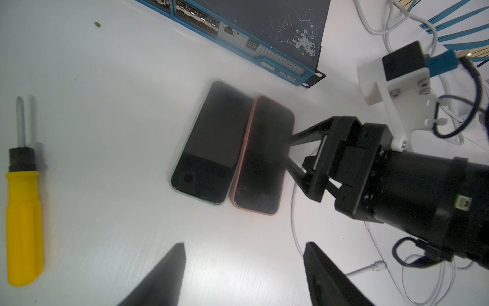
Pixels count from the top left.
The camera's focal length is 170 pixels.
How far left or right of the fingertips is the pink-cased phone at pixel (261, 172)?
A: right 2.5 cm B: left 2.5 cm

A

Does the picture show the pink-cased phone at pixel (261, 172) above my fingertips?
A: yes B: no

A

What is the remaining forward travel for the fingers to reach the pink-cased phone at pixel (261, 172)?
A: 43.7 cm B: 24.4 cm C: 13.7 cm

C

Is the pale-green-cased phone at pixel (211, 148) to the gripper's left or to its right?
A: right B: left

B

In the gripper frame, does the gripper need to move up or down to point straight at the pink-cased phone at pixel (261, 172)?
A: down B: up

A

